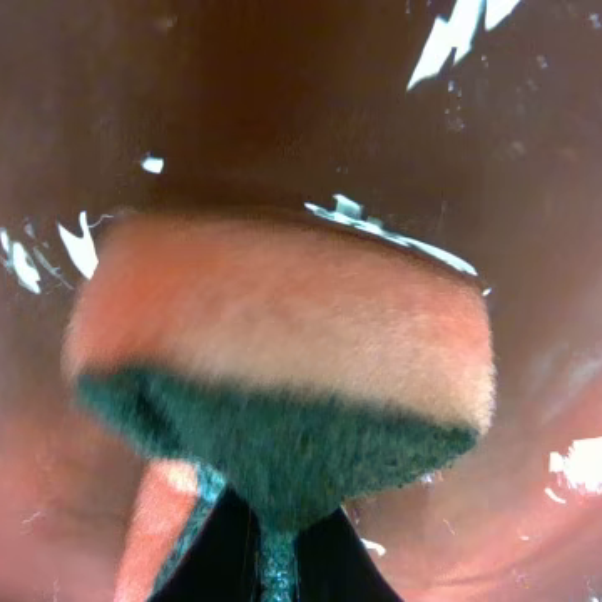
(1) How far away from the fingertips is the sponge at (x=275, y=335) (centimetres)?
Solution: 3.1cm
